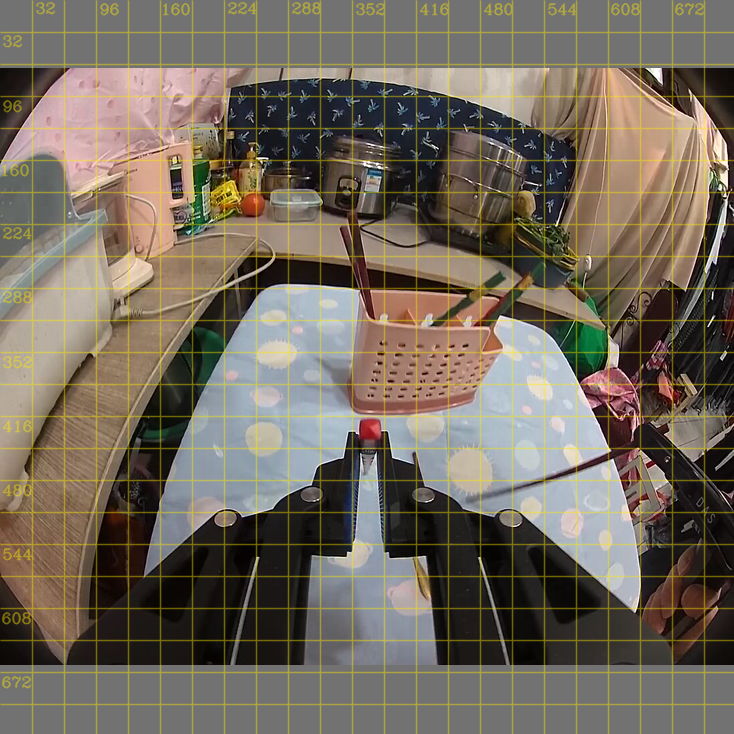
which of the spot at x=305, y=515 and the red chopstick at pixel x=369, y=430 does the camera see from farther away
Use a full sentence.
Between the red chopstick at pixel x=369, y=430 and the spot at x=305, y=515, the one that lies farther from the camera is the red chopstick at pixel x=369, y=430.
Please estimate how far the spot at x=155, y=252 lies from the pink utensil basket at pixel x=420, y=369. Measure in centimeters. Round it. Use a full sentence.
Between the spot at x=155, y=252 and the pink utensil basket at pixel x=420, y=369, the distance is 60 centimeters.
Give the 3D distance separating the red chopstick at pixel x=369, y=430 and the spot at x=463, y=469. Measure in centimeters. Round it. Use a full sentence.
Measured in 3D, the distance from the red chopstick at pixel x=369, y=430 to the spot at x=463, y=469 is 25 centimeters.
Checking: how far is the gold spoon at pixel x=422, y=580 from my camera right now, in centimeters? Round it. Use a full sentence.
The z-distance from the camera to the gold spoon at pixel x=422, y=580 is 22 centimeters.
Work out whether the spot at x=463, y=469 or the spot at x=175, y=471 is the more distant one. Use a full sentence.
Of the two, the spot at x=463, y=469 and the spot at x=175, y=471, the farther is the spot at x=463, y=469.
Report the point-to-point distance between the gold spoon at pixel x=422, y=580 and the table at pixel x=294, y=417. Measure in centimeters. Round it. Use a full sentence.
The segment joining the gold spoon at pixel x=422, y=580 and the table at pixel x=294, y=417 has a length of 24 centimeters.
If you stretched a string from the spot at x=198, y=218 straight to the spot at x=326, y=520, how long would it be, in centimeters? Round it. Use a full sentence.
The distance of the spot at x=198, y=218 from the spot at x=326, y=520 is about 80 centimeters.
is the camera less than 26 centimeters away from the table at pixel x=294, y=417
no
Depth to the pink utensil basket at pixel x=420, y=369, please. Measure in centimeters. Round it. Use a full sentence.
Looking through the camera, the pink utensil basket at pixel x=420, y=369 is about 32 centimeters away.
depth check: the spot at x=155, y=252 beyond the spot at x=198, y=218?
no
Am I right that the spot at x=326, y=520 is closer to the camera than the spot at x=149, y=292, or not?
yes
